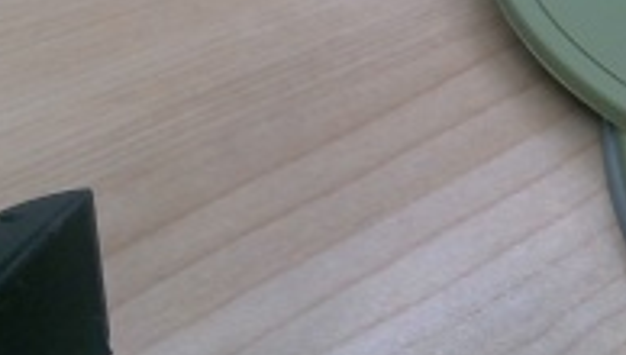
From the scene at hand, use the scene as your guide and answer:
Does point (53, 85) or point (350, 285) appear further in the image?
point (53, 85)

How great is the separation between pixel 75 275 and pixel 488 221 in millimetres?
83

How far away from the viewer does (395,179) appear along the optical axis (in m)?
0.144

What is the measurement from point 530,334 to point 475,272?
1.5 centimetres

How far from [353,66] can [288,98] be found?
0.017 metres

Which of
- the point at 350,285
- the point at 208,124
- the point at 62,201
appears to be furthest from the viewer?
the point at 208,124

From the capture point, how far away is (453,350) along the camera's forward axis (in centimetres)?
12.5

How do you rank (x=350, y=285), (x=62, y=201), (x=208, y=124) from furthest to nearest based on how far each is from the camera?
(x=208, y=124)
(x=350, y=285)
(x=62, y=201)

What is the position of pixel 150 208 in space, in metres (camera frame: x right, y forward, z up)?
(-0.033, 0.145, -0.006)

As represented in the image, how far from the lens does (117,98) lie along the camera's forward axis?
6.27 inches

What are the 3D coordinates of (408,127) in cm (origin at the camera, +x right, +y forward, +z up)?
(2.1, 15.0, 1.1)

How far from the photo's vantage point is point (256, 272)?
0.136 meters

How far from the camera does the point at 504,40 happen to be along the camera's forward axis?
16.0cm

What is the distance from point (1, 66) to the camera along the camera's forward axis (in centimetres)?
16.6

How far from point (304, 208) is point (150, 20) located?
0.064 meters

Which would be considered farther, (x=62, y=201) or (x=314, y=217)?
(x=314, y=217)

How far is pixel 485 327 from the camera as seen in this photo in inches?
5.00

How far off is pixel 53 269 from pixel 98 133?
0.081 meters

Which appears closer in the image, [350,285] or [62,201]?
[62,201]

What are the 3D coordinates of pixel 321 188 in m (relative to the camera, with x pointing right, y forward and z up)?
(0.002, 0.144, -0.002)

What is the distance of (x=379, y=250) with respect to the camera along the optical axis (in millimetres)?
136

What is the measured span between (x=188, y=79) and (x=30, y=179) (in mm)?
40

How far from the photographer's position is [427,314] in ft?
0.424
